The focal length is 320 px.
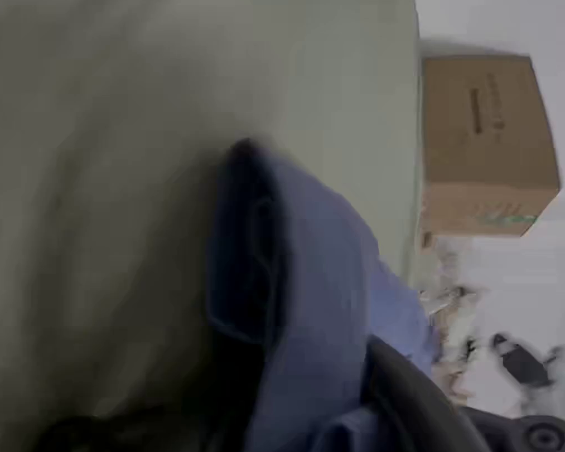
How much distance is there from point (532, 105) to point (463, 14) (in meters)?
0.423

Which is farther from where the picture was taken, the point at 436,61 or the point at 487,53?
the point at 436,61

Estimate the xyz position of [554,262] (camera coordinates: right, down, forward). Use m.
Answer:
(2.332, 0.408, 2.074)

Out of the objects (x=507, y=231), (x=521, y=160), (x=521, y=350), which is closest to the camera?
(x=521, y=350)

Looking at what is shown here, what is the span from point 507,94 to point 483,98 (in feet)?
0.344

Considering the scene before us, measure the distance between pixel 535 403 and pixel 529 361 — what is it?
0.068 meters

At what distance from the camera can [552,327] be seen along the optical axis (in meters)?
2.294

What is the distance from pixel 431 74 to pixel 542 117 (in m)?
0.476

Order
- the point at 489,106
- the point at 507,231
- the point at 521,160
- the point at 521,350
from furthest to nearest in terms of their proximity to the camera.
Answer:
the point at 507,231, the point at 489,106, the point at 521,160, the point at 521,350

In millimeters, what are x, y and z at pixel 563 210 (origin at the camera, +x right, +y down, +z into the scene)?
(1967, -40, 1653)

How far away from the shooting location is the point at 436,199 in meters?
1.003

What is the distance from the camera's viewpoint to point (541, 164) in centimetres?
79.0

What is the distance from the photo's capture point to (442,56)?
1070 mm

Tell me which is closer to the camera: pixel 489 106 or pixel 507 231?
pixel 489 106

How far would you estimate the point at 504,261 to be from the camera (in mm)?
2297

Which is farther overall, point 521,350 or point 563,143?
point 563,143

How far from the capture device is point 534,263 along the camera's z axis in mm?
2176

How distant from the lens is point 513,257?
2.239 metres

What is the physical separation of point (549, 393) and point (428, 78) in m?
1.155

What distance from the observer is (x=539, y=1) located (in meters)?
0.635

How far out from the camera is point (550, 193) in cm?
76.0

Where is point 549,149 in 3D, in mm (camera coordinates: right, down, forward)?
(893, -231, 789)

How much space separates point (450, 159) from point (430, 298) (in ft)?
1.547
